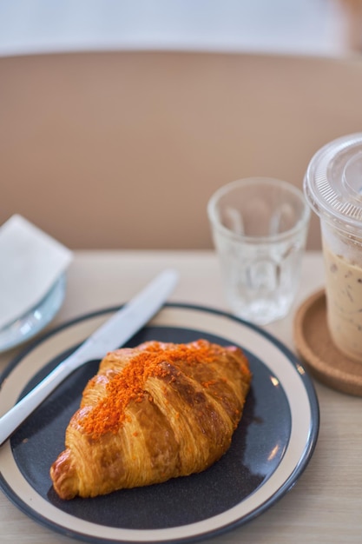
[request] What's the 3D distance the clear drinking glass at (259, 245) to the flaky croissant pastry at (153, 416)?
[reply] 0.187 m
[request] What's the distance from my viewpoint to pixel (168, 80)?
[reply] 0.966 m
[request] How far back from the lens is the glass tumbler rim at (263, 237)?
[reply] 0.805 m
